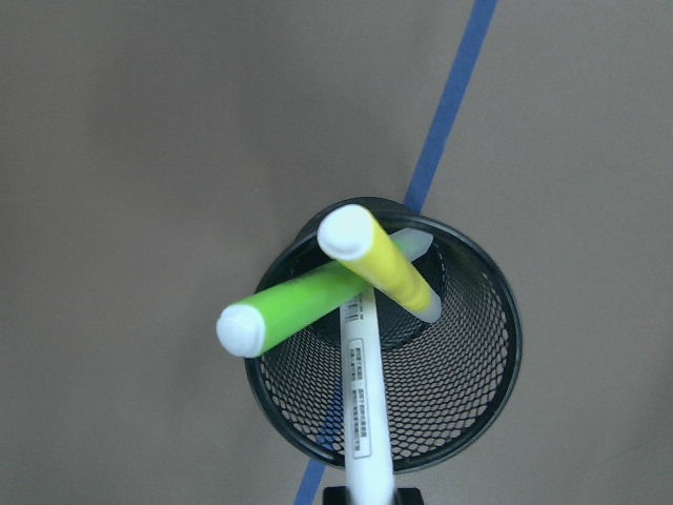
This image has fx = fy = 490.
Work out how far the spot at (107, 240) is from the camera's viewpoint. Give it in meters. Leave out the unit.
0.247
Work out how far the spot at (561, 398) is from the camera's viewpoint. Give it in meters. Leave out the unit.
0.263
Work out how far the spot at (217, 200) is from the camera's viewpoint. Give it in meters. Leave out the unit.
0.243
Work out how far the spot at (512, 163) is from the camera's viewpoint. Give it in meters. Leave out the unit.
0.238
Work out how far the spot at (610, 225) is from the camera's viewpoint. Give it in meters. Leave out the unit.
0.243
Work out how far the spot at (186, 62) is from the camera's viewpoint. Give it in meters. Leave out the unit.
0.229
